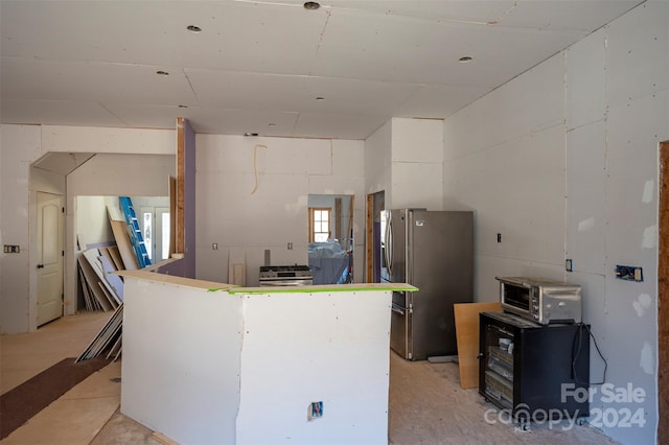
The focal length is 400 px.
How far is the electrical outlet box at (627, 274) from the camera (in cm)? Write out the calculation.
Edges: (614, 271), (643, 274)
True size ≈ 18.9 cm
Apparent size = √((643 - 614)² + (274 - 271)²) = 29 px
Distance = focal length · true size / apparent size = 400 · 18.9 / 29 = 260.7 cm
